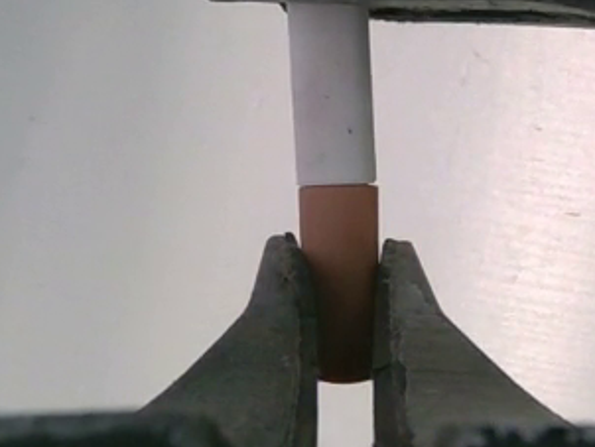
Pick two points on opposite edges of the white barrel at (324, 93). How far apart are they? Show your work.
Actual size ~ 1.2 cm
Endpoints: (292, 96), (370, 91)
Size in the image = sqrt((370 - 292)**2 + (96 - 91)**2) = 78 px
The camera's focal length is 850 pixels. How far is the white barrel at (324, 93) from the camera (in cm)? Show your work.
Distance from the camera = focal length * actual size / size in the image = 850 * 1.2 / 78 = 13.1 cm
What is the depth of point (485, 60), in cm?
29.9
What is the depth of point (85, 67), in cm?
27.6
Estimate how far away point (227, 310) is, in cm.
29.0
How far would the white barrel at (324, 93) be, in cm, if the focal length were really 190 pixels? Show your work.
Distance from the camera = focal length * actual size / size in the image = 190 * 1.2 / 78 = 2.9 cm
